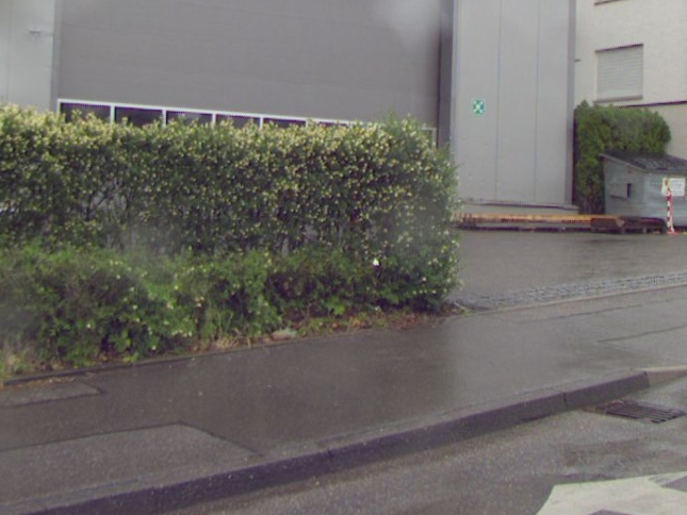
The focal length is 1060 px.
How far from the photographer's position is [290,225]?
8.54 m

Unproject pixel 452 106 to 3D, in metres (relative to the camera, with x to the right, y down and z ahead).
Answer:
(2.13, -2.88, 21.12)

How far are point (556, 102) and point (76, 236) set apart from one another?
637 inches

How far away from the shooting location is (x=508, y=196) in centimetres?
2186

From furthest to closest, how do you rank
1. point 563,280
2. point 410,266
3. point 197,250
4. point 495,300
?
point 563,280 > point 495,300 > point 410,266 > point 197,250

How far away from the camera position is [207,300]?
7.71 metres

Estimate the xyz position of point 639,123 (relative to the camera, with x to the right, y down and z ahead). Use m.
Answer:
(6.30, -2.79, 23.23)

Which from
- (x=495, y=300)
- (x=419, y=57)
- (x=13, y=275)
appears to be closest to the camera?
(x=13, y=275)

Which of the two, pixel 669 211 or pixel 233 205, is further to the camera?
pixel 669 211

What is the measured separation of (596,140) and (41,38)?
467 inches

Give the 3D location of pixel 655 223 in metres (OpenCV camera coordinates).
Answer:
(5.95, -0.66, 21.05)

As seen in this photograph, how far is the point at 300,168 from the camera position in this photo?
8.62 m

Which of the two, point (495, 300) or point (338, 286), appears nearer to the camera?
point (338, 286)

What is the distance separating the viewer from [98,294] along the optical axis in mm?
6865

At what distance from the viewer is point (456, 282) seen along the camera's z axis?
11113mm

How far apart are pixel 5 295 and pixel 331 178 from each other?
3.00 meters

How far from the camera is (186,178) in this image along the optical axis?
8.13 meters

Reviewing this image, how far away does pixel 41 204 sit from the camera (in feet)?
25.7

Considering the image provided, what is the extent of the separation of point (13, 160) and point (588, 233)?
13.5m

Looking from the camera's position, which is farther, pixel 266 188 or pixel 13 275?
pixel 266 188

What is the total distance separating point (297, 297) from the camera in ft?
27.6

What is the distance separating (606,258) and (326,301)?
687cm

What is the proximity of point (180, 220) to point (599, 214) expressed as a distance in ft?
46.9
